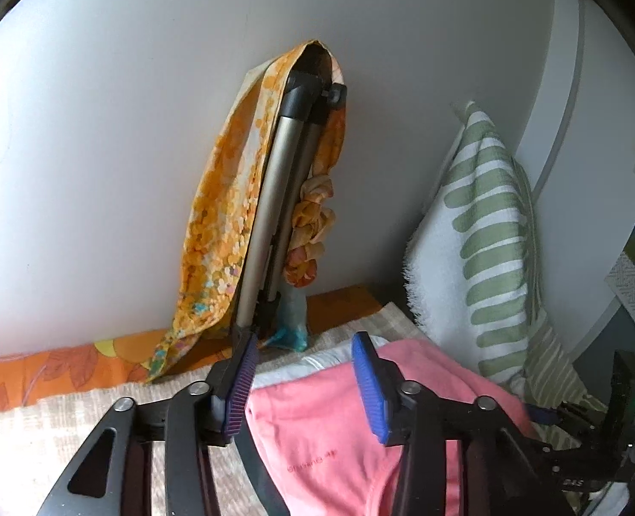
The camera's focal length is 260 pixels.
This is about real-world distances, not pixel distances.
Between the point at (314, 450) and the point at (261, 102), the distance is 252 millimeters.
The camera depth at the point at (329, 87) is 155 millimeters.
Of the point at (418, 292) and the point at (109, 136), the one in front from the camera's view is the point at (109, 136).
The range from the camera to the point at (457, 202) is 365 millimeters.
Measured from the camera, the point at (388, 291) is 519 millimeters away.
